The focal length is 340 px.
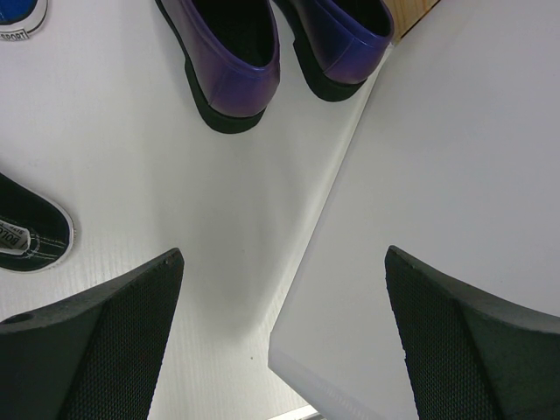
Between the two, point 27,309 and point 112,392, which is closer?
point 112,392

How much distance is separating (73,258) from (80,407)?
10.63 inches

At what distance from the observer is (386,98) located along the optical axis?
1.268 feet

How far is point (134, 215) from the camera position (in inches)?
12.96

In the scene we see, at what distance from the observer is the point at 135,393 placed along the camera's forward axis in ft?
0.34

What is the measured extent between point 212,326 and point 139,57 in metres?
0.29

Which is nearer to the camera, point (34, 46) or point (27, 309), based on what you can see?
point (27, 309)

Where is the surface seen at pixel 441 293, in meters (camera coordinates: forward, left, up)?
(0.094, -0.043, -0.023)

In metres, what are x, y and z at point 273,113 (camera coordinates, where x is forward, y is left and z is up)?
(0.396, 0.013, 0.113)

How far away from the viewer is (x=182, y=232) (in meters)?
0.34

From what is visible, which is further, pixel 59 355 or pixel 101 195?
pixel 101 195

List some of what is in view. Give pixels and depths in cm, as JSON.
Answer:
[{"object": "black shoe", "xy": [26, 236], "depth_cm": 25.6}]

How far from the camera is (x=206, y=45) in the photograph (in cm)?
29.2

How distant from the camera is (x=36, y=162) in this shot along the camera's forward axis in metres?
0.31

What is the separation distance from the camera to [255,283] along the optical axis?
35.9cm

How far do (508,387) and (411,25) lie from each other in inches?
17.95

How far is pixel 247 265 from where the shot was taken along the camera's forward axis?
1.179 ft

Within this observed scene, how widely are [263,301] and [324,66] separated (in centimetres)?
26.6
